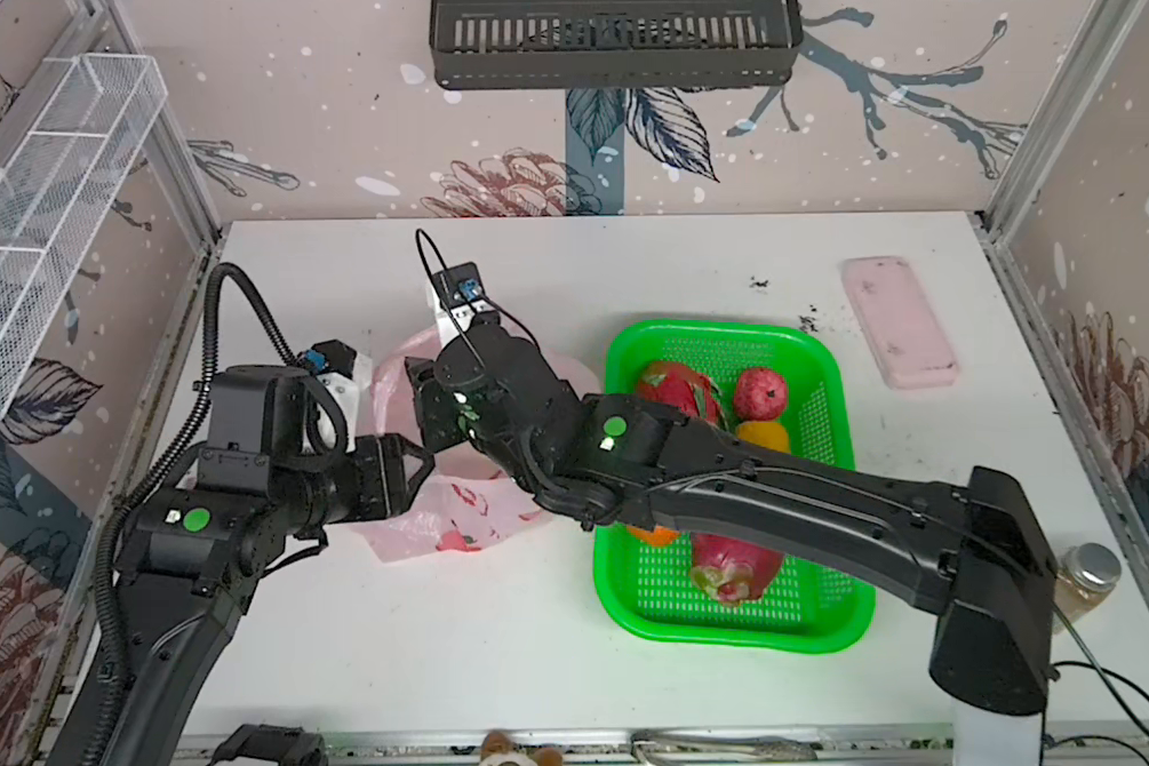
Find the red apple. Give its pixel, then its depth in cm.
(760, 391), 97.2 cm
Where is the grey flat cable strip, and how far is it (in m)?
(653, 744), 0.799 m
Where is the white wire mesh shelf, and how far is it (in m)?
(32, 210), 0.827 m
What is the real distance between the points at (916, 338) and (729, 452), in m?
0.669
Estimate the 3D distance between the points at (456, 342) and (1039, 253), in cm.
99.3
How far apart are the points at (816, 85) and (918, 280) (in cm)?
31.3
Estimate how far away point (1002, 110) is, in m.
1.152
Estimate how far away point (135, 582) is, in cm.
48.6
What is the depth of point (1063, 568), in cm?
80.4
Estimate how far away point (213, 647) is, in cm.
49.3
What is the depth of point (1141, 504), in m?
0.982
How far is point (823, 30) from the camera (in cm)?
106.4
